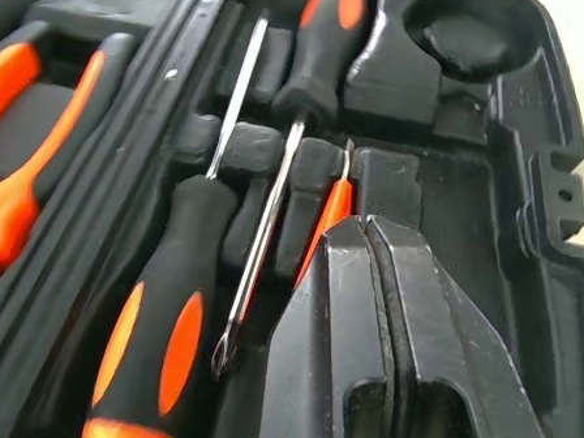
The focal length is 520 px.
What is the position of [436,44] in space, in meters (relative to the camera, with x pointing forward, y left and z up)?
(0.209, -0.060, 0.072)

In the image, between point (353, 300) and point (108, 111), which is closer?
point (353, 300)

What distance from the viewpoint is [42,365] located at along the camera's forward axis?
0.12 metres

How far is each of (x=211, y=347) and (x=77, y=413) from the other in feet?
0.12

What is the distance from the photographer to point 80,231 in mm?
144

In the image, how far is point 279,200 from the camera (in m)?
0.16

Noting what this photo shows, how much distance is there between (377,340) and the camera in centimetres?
6.2

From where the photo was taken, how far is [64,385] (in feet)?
0.42

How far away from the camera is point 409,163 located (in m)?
0.17

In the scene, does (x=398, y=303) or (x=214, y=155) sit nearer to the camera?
(x=398, y=303)

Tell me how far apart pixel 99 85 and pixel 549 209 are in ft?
0.49

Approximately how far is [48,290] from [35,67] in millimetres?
99

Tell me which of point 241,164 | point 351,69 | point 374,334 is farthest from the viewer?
point 351,69

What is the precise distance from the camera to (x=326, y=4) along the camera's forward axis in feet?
0.68

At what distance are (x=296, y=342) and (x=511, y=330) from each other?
0.11 m

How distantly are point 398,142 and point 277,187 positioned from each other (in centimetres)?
5.7

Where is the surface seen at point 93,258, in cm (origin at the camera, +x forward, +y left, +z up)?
(13.9, 5.2, -1.1)

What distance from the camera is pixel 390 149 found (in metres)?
0.19

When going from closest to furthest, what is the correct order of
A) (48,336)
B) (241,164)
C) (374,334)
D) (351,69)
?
(374,334) → (48,336) → (241,164) → (351,69)

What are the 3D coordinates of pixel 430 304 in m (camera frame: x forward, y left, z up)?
(0.066, -0.018, -0.011)

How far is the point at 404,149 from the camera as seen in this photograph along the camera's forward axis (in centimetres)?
19.2

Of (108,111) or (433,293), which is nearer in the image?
(433,293)

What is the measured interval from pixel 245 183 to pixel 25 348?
0.247 feet
